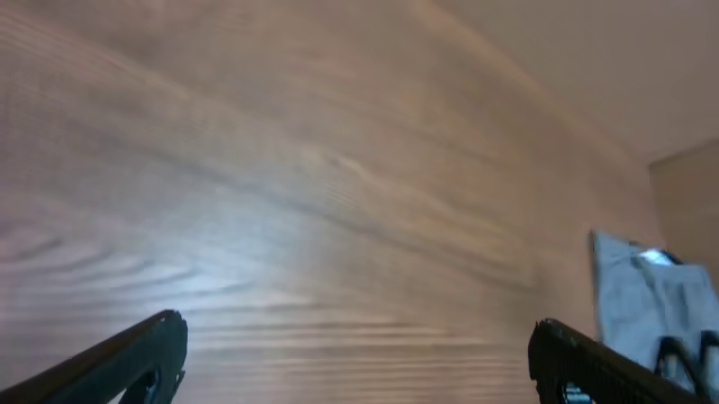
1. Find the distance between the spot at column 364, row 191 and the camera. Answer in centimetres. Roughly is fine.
43 centimetres from the camera.
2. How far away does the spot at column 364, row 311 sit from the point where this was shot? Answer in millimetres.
Roughly 383 millimetres from the viewpoint.
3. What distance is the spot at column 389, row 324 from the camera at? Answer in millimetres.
Estimated at 395 millimetres.
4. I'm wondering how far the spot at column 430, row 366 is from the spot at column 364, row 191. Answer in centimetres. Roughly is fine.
The distance is about 21 centimetres.
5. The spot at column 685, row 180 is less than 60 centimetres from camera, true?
No
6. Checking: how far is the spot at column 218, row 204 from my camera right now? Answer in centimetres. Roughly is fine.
It's about 33 centimetres away.
